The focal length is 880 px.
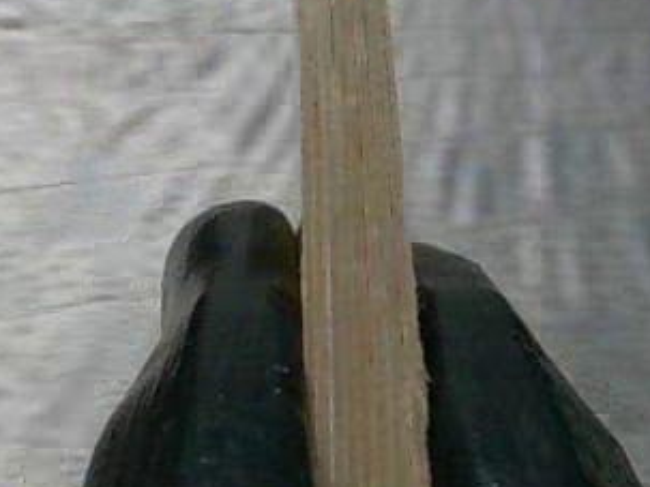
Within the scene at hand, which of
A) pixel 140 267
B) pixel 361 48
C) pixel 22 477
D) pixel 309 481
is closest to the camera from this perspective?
pixel 309 481

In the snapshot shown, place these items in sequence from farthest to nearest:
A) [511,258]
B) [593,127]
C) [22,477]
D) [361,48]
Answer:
[593,127]
[511,258]
[22,477]
[361,48]

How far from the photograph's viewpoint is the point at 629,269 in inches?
23.02

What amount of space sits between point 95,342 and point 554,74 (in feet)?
1.92

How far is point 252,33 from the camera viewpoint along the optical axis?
2.478 ft

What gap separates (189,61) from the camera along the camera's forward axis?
2.229ft

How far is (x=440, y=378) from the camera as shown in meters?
0.07

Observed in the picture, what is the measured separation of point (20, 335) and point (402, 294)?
14.63 inches

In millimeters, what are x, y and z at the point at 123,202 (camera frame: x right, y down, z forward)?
(-119, -24, 506)

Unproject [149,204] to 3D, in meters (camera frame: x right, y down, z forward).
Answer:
(-0.105, -0.023, 0.510)

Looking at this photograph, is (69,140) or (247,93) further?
(247,93)

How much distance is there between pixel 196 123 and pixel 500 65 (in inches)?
14.07

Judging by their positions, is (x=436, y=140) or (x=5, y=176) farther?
(x=436, y=140)

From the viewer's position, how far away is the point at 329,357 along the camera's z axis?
0.208ft

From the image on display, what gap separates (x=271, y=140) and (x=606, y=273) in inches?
9.41

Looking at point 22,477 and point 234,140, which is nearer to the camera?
point 22,477

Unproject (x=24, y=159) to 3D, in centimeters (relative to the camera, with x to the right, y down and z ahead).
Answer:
(-18.4, -5.1, 52.0)

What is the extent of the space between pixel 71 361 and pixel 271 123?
0.28 meters

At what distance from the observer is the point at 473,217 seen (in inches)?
23.15

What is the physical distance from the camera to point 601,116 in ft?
2.60

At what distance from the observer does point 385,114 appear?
0.08 metres

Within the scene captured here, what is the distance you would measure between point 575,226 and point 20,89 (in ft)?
1.30

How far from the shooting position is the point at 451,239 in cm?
56.1
